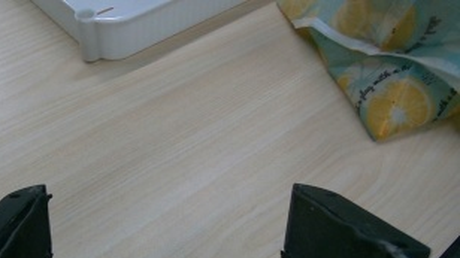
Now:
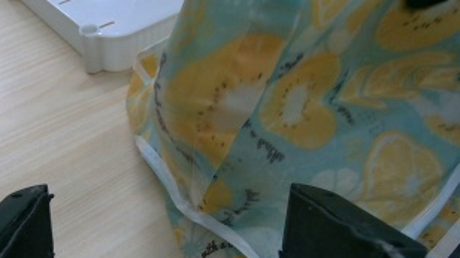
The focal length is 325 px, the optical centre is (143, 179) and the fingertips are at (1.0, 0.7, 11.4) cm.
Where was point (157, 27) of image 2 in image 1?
[157, 12]
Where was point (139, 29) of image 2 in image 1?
[139, 13]
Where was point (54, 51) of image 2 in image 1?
[50, 39]
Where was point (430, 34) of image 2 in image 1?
out of view
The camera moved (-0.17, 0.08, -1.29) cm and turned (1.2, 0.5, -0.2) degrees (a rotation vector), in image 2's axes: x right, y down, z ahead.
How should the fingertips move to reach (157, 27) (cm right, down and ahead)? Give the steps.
Match in image 1: (157, 12)
Lens distortion: small
Corrected for the turn = (157, 12) rotated by (-1.2, -0.5, 0.2) degrees = (155, 21)
Shift in y = 21 - 27 = -6 px, too small to triangulate
Depth by eye: about 26.4 cm
Right of the camera = (x - centre x) * depth / focal length = (157 - 143) * 26.4 / 325 = 1.1 cm
Down from the camera = (y - centre y) * depth / focal length = (27 - 179) * 26.4 / 325 = -12.3 cm
From the fingertips = (right, down, depth) - fingertips = (1.1, -12.3, 26.4) - (1.0, 0.7, 11.4) = (0.1, -13.0, 15.0) cm
Would closing now pinch that exact spot? no
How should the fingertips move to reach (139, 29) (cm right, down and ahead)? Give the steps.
Match in image 1: (139, 13)
Lens distortion: small
Corrected for the turn = (139, 13) rotated by (-1.2, -0.5, 0.2) degrees = (137, 21)
Shift in y = 21 - 29 = -8 px, too small to triangulate
Depth by eye: about 25.3 cm
Right of the camera = (x - centre x) * depth / focal length = (139 - 143) * 25.3 / 325 = -0.3 cm
Down from the camera = (y - centre y) * depth / focal length = (29 - 179) * 25.3 / 325 = -11.7 cm
From the fingertips = (right, down, depth) - fingertips = (-0.3, -11.7, 25.3) - (1.0, 0.7, 11.4) = (-1.3, -12.4, 13.9) cm
Would closing now pinch that exact spot? no
